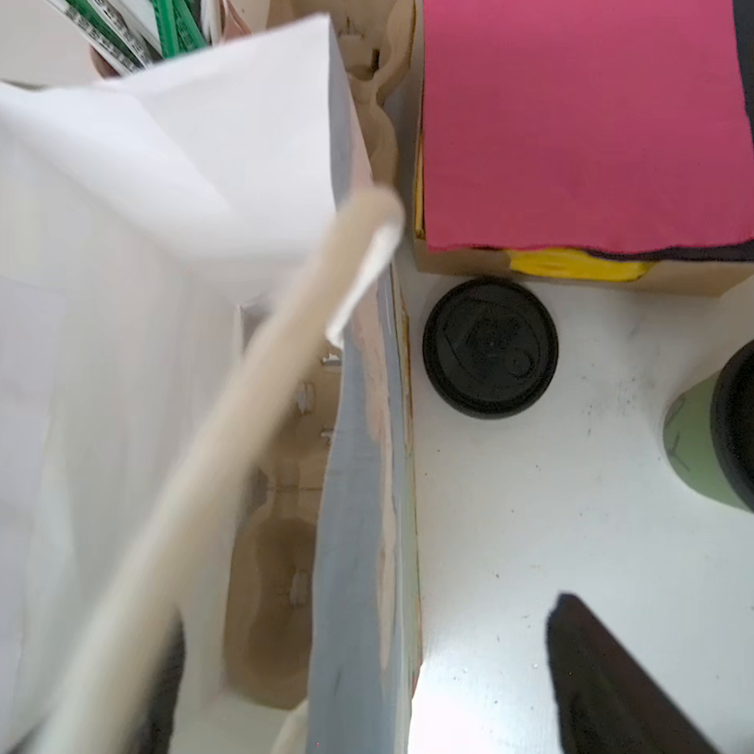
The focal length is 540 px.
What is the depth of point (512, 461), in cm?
35.2
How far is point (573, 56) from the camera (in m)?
0.357
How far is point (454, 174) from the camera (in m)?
0.347
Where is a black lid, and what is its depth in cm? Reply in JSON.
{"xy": [487, 341], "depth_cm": 34.7}
